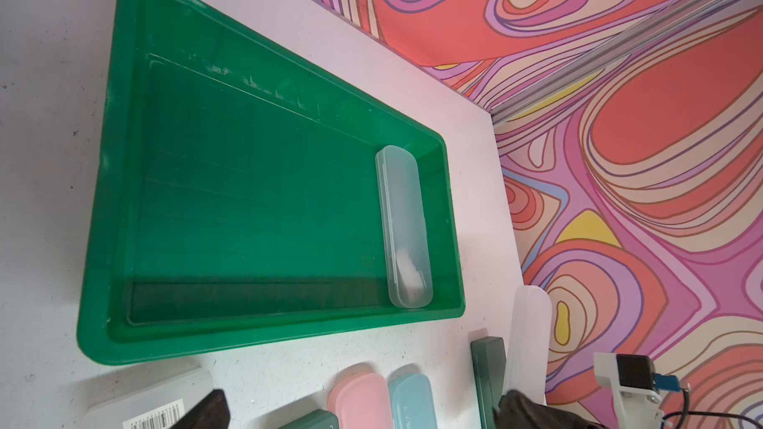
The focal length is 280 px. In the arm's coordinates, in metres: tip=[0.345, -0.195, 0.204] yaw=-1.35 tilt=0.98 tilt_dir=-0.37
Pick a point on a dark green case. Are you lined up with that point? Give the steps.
Dark green case: at (488, 378)
Spot straight below the gripper: (217, 366)
Error right in the image ≈ 0.406 m
Error up in the image ≈ -0.038 m
Image right, in the arm's axes = (cos(yaw), sin(yaw)) = (cos(-1.35), sin(-1.35)) = (0.219, -0.976)
Image up, in the arm's axes = (-sin(yaw), cos(yaw)) = (0.976, 0.219)
Move = error right × image right + error up × image up = 0.406 × (0.219, -0.976) + (-0.038) × (0.976, 0.219) = (0.052, -0.405) m
New position = tip + move = (0.345, -0.195) + (0.052, -0.405) = (0.397, -0.600) m
Length of the move = √(0.052² + (-0.405)²) = 0.408 m
Lined up (within 0.02 m)? 0.408 ≥ 0.02, so no
